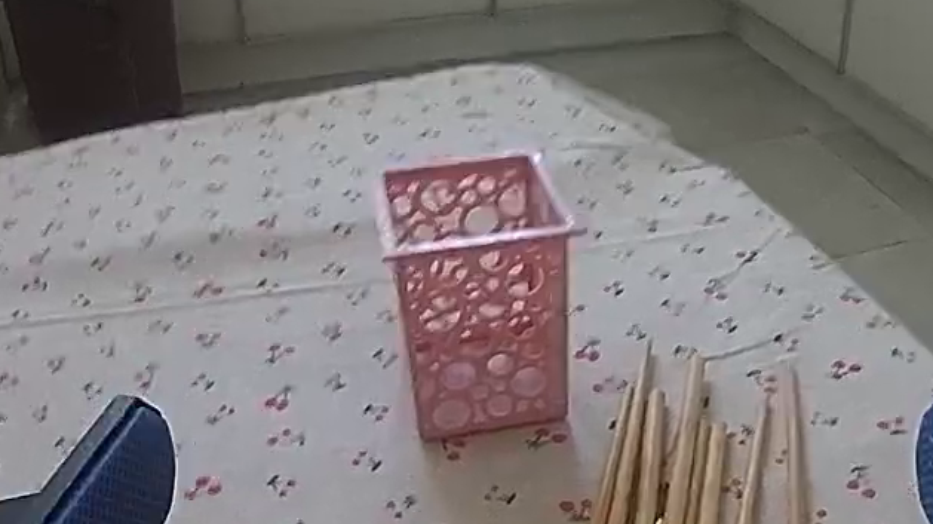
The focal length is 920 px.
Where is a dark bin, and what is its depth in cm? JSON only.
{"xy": [94, 2], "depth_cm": 100.1}
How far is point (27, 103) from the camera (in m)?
1.08
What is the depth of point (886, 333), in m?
0.45
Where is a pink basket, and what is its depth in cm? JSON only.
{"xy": [497, 337], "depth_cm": 37.2}
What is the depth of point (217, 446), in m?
0.38
